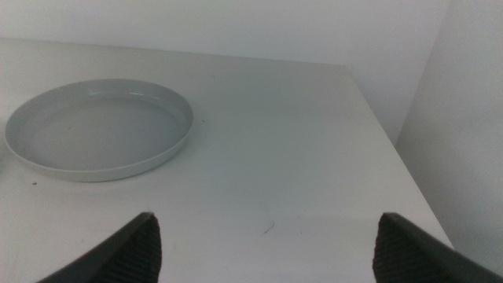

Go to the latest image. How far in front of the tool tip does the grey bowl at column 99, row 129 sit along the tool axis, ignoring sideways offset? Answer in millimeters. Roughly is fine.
277

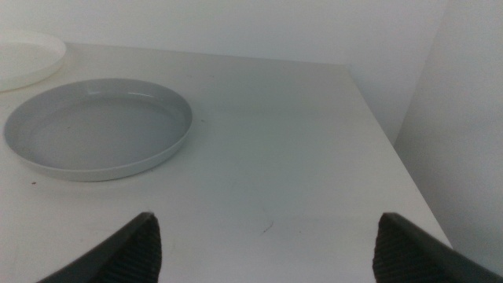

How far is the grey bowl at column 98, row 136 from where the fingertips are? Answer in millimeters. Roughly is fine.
322

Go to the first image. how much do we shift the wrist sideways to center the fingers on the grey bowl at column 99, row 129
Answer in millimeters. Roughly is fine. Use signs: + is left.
+178

